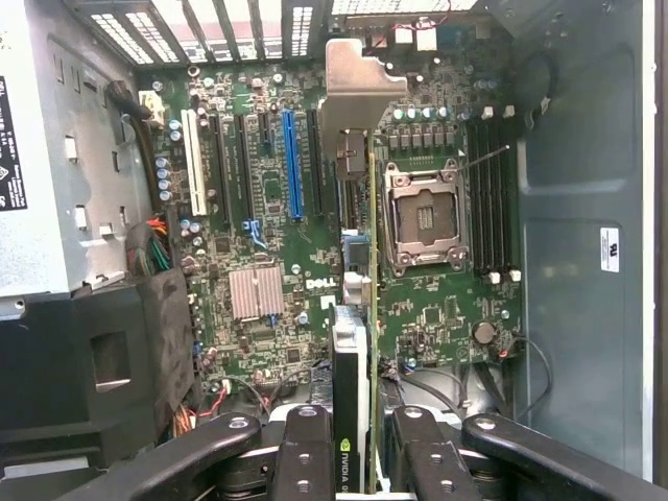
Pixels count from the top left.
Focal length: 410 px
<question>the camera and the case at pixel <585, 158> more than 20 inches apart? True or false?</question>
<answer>false</answer>
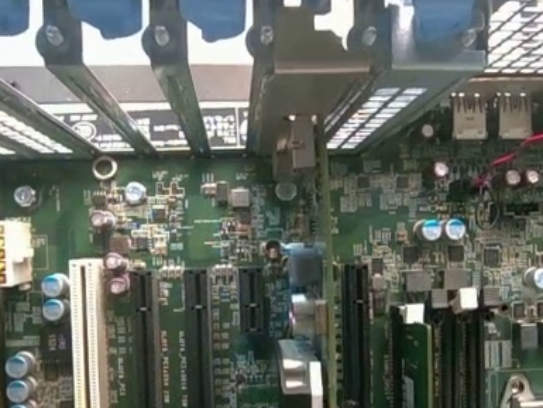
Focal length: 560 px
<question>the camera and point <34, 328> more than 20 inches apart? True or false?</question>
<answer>false</answer>
